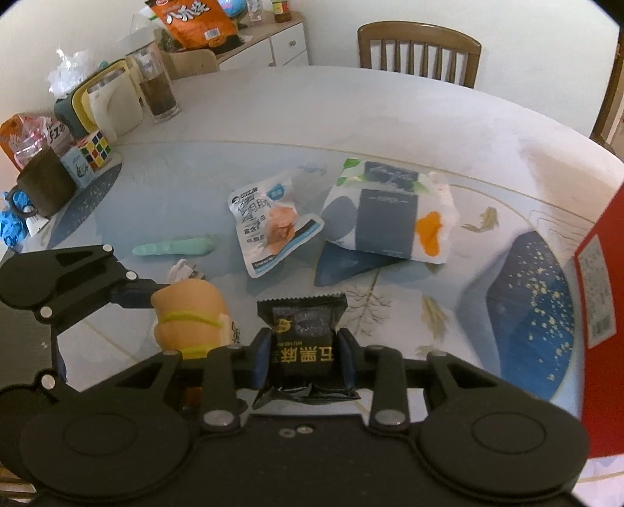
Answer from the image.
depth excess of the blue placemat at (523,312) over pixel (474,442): 6 inches.
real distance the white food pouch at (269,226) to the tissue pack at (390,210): 4 inches.
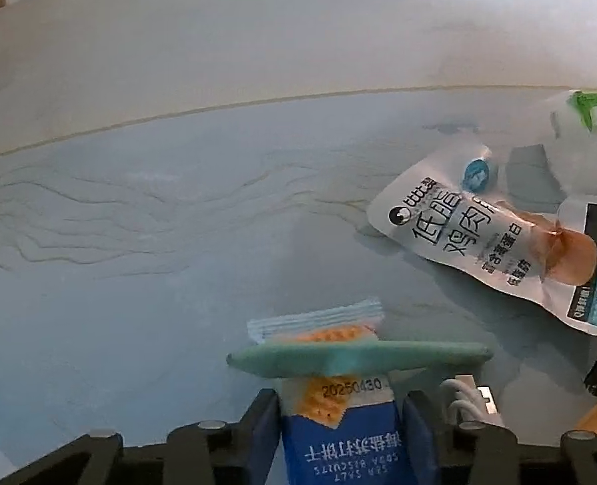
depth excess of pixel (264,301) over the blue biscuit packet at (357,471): 3 inches.
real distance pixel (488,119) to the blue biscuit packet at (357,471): 9 inches.
